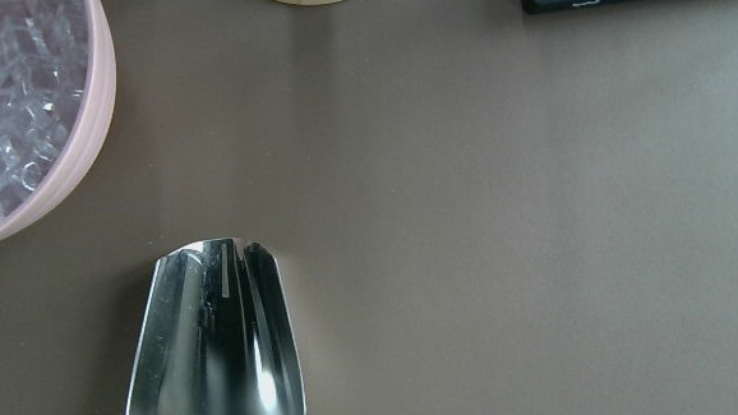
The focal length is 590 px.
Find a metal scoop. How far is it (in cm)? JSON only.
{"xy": [217, 384], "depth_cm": 33.0}
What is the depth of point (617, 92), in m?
0.350
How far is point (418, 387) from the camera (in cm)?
35.0
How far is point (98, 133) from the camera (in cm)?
30.0
